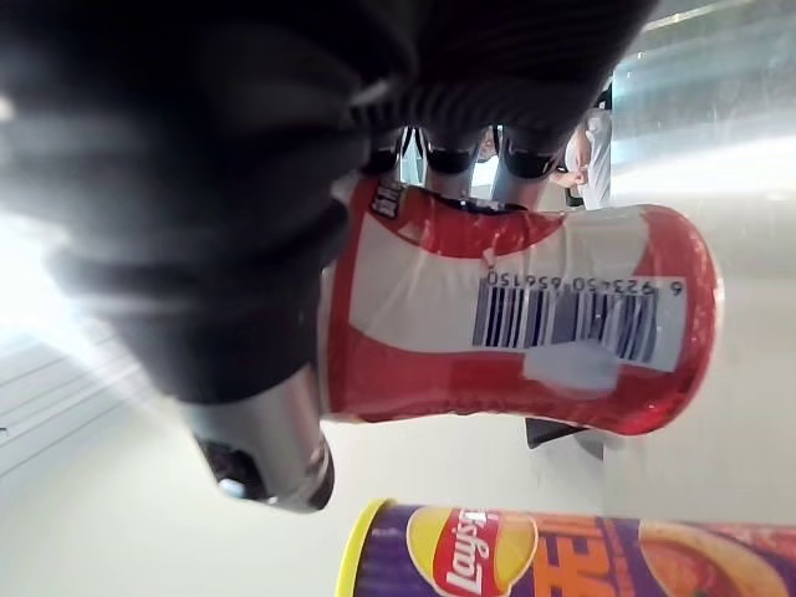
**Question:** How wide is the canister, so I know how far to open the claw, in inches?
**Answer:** 2.0 inches

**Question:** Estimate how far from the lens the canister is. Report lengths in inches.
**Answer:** 3.5 inches

